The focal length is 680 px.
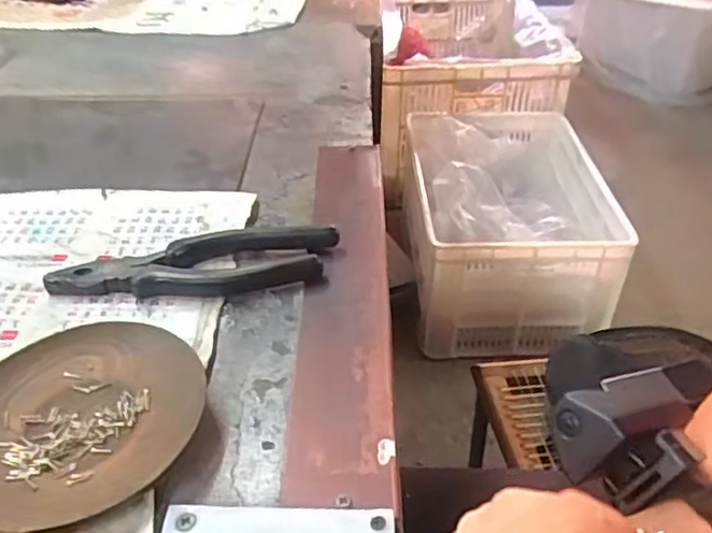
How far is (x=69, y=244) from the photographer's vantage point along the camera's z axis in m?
0.45

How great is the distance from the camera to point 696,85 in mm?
2255

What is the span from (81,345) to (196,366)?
6.7 centimetres

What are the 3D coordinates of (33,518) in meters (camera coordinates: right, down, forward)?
(-0.130, 0.102, 0.280)

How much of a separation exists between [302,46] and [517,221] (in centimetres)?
63.0

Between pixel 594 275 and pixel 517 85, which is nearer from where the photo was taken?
pixel 594 275

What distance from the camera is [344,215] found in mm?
471

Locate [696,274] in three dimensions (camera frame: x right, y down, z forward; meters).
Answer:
(0.792, 0.019, 1.583)

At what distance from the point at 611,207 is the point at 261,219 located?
902 millimetres

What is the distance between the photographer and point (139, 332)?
36.2cm

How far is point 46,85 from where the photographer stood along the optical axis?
666mm

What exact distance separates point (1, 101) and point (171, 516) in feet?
1.65

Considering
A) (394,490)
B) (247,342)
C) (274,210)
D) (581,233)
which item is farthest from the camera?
(581,233)

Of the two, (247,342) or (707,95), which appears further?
(707,95)

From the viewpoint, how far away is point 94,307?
1.306 feet

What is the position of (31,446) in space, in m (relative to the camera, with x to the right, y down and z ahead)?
(-0.148, 0.082, 0.315)

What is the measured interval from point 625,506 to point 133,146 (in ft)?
1.45

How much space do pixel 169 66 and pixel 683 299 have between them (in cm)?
124.6

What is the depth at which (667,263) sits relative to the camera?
64.47 inches

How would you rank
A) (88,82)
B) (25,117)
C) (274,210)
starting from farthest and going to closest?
(88,82), (25,117), (274,210)

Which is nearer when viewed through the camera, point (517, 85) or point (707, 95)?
point (517, 85)

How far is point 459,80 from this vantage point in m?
1.50

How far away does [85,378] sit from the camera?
0.35m
